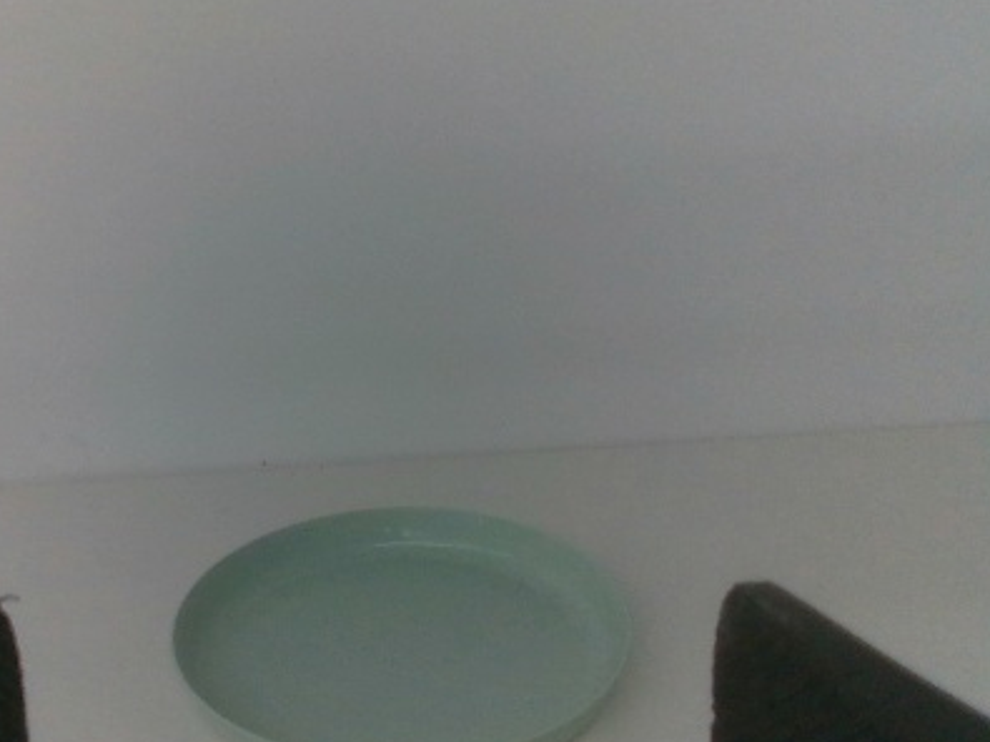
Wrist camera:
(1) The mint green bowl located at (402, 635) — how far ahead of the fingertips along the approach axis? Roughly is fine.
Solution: 305 mm
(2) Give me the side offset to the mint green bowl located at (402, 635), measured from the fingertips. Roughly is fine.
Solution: right by 25 mm
